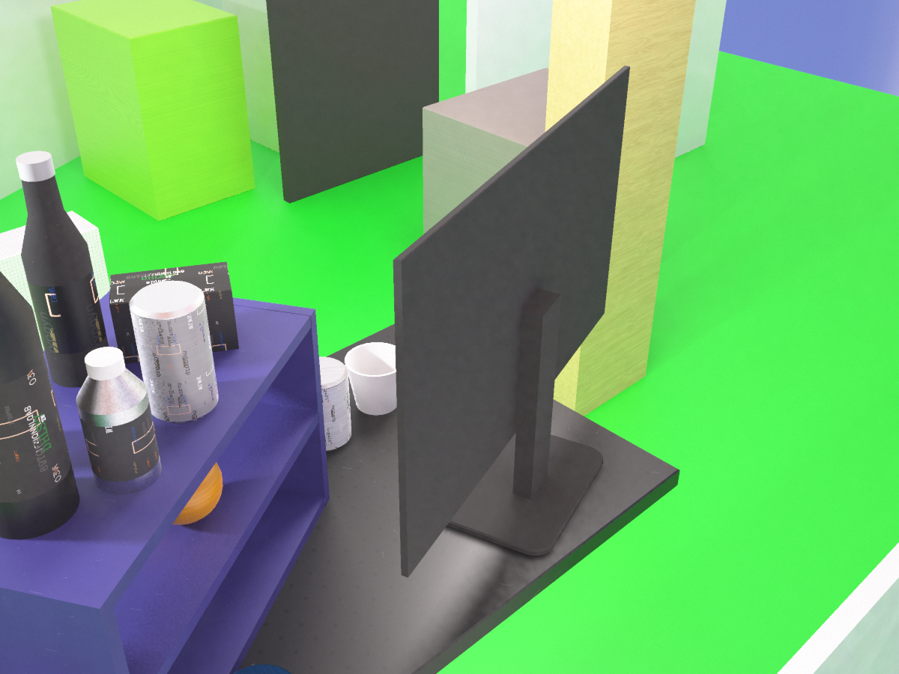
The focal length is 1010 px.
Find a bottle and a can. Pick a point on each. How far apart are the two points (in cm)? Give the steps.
Bottle: at (117, 424), depth ≈ 83.1 cm
Can: at (174, 350), depth ≈ 90.7 cm
Offset in the image plane ≈ 6.5 cm
Depth offset = 90.7 − 83.1 = 7.6 cm
Total distance = √(offset in the image plane² + depth offset²) = √(6.5² + 7.6²) = 10.0 cm
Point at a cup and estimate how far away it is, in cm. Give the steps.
Position in the image: (373, 387)
Edges: (369, 343), (371, 414)
Size in pixels = √((371 − 369)² + (414 − 343)²) = 71 px
Real size ≈ 10.4 cm
Distance from the camera = focal length × real size ÷ size in pixels = 1010 × 10.4 ÷ 71 = 147.9 cm
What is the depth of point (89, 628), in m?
0.776
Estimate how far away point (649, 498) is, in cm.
130.5
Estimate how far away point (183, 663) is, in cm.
104.5
